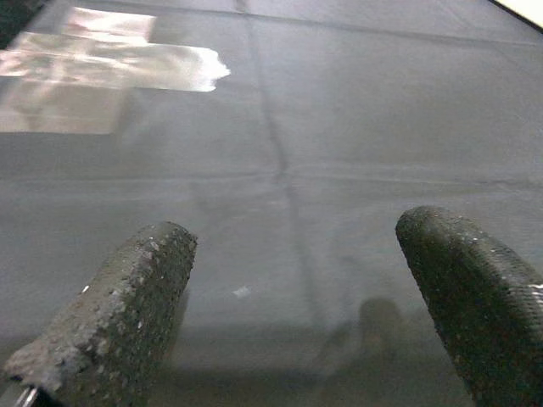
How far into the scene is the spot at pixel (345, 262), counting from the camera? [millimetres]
Roughly 149 millimetres.

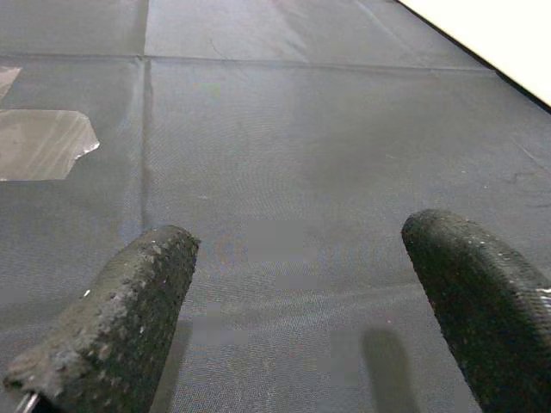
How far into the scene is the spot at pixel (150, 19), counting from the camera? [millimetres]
Roughly 333 millimetres.

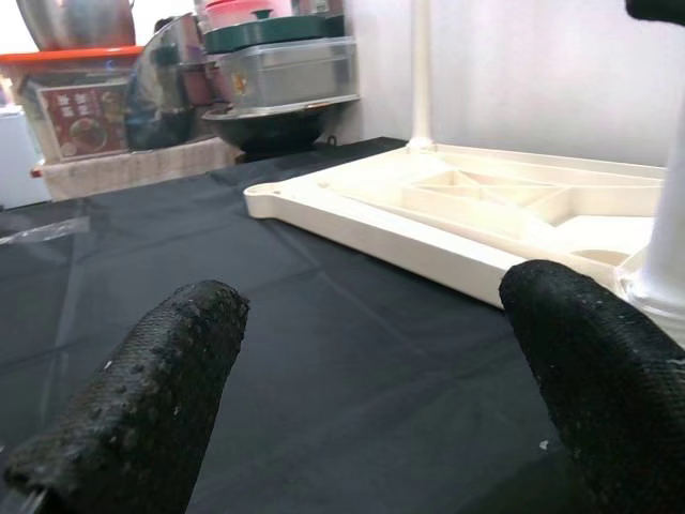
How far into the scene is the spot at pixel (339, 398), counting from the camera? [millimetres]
Roughly 272 millimetres.

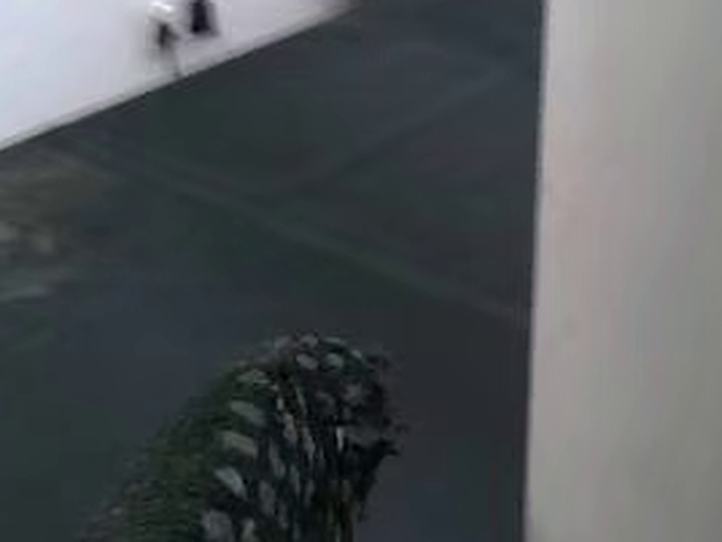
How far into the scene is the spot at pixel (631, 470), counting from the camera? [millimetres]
Roughly 65 millimetres.

